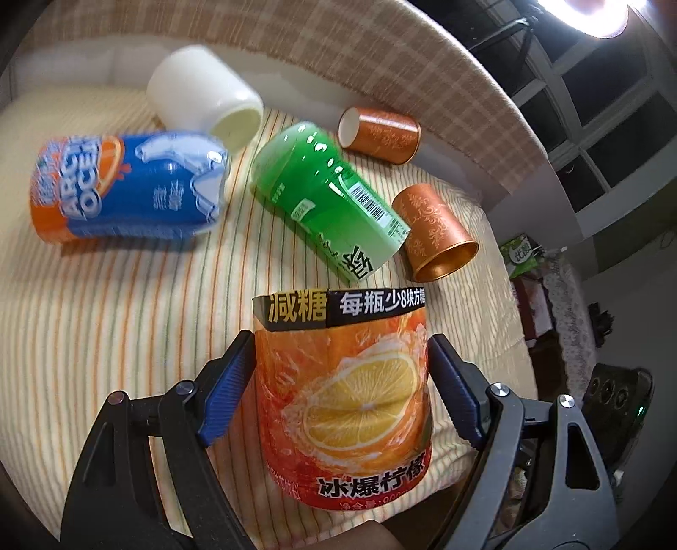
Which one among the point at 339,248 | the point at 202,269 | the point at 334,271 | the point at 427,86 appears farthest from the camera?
the point at 427,86

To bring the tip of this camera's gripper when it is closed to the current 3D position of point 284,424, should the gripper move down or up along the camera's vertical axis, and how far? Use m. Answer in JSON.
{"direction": "down", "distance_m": 0.023}

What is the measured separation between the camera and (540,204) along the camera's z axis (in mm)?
518

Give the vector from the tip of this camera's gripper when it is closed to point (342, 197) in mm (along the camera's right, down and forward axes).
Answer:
(2, -80, 35)

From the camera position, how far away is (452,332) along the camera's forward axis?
25.3 cm

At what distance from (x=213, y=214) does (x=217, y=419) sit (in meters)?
0.10

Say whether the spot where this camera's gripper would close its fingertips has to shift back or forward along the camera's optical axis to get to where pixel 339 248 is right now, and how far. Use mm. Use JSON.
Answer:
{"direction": "forward", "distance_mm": 46}

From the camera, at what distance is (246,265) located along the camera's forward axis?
0.553 ft

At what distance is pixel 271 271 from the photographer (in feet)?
0.58

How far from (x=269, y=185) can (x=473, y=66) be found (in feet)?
0.98

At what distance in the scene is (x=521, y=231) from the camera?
25.69 inches

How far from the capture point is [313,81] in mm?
245

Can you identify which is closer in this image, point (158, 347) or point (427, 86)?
point (158, 347)

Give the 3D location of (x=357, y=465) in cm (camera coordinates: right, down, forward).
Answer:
(0.6, 6.9, 7.1)

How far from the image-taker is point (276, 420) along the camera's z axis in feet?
0.28

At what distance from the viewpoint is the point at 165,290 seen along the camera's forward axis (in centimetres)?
13.2

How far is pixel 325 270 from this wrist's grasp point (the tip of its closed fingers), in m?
0.08

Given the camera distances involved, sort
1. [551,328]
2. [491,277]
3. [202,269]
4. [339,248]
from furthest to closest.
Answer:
[551,328]
[491,277]
[339,248]
[202,269]

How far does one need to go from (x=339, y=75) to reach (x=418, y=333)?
284 millimetres

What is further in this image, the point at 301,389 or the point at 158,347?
the point at 158,347

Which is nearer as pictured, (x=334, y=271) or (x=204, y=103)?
(x=204, y=103)

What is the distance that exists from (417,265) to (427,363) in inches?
5.23

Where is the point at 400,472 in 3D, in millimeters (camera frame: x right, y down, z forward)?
(22, 76, 73)

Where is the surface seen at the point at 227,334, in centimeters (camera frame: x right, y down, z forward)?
(-6.7, 4.0, 14.3)

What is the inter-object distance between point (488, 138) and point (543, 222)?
1.527ft

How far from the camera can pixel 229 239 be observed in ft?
0.56

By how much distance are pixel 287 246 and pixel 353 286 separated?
0.06 meters
